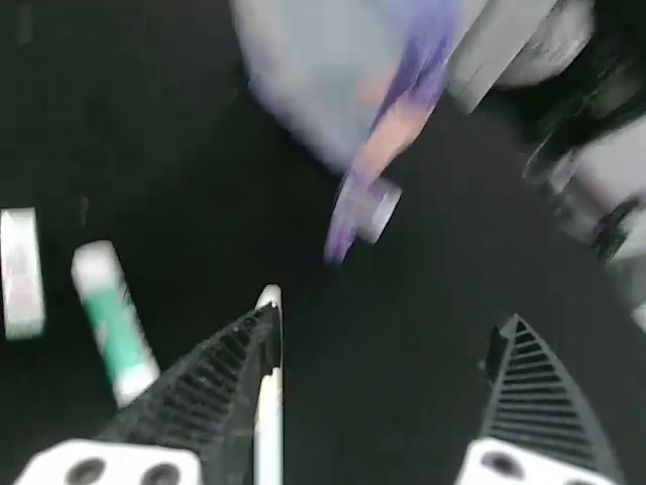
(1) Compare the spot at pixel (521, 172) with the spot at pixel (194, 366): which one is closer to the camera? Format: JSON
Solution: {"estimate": "spot at pixel (194, 366)"}
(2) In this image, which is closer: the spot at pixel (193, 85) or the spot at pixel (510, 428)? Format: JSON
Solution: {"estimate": "spot at pixel (510, 428)"}
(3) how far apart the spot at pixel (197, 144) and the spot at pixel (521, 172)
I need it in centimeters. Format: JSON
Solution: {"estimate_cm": 29.6}
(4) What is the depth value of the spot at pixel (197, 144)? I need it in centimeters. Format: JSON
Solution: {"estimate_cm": 30.2}
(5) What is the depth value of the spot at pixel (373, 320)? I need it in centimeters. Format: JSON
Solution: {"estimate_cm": 31.7}
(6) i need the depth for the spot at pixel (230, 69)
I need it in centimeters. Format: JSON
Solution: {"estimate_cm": 33.0}
